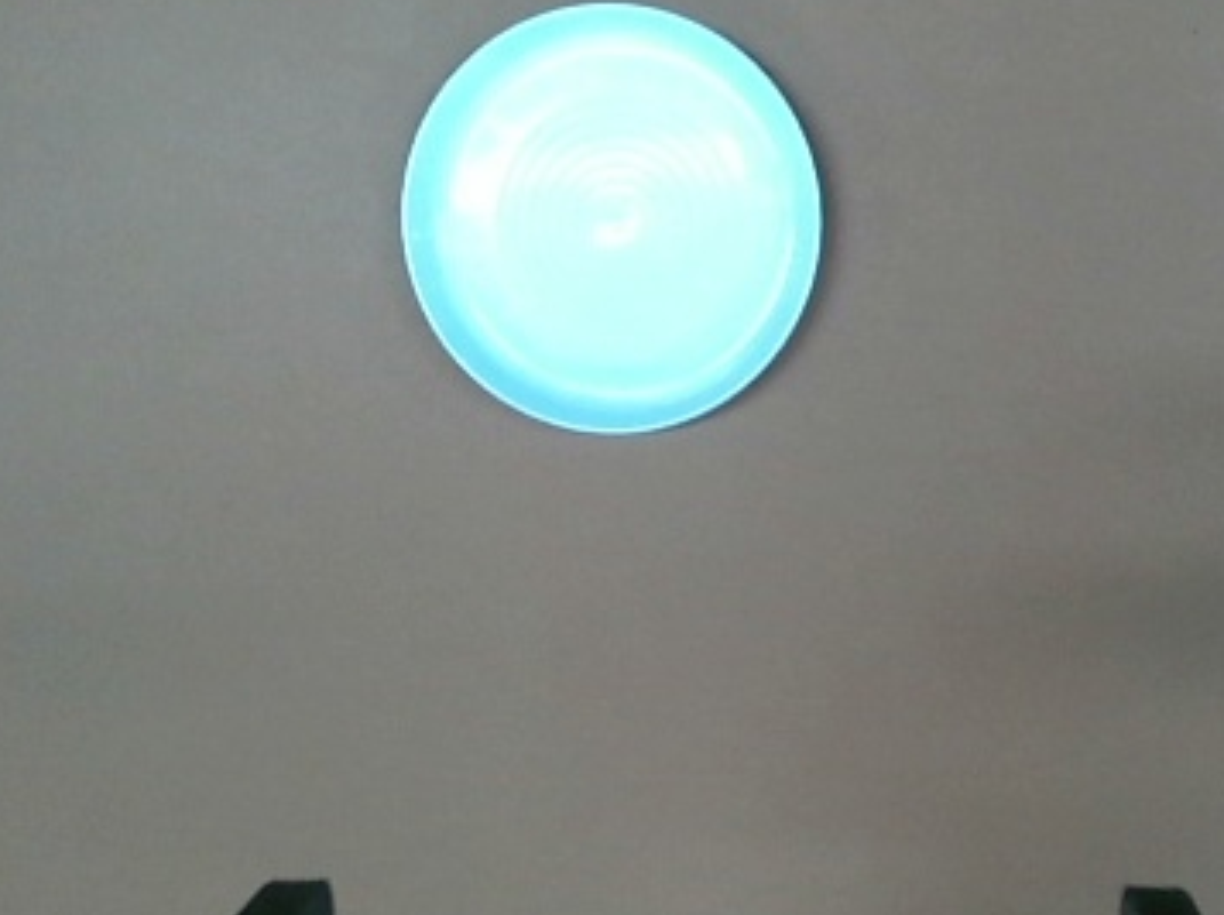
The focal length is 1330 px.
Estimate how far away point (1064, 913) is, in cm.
63.6
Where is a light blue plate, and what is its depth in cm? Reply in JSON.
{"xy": [612, 190], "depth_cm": 58.8}
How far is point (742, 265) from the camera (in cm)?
59.0
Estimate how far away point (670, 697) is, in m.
0.630
